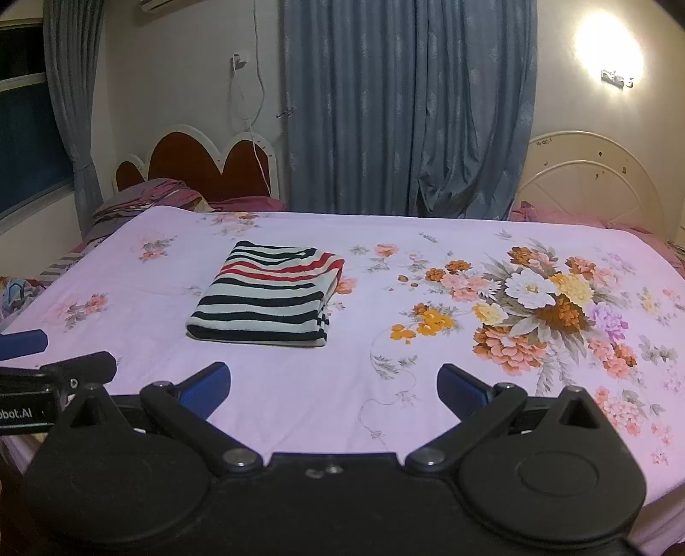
Question: distance from the point at (510,275) to the point at (314,144)? In cm, please.
Answer: About 149.4 cm

Question: quick check: the point at (132,148) or the point at (427,381) closer to cam?
Answer: The point at (427,381)

Question: Is the point at (175,347) in excess of 70 cm from the lens? Answer yes or no.
Answer: No

Question: I need to know which of the point at (314,144) and the point at (570,277) is farther from the camera.
Answer: The point at (314,144)

Question: depth from camera for the point at (510,275)
In cm, please.
Answer: About 61.0 cm

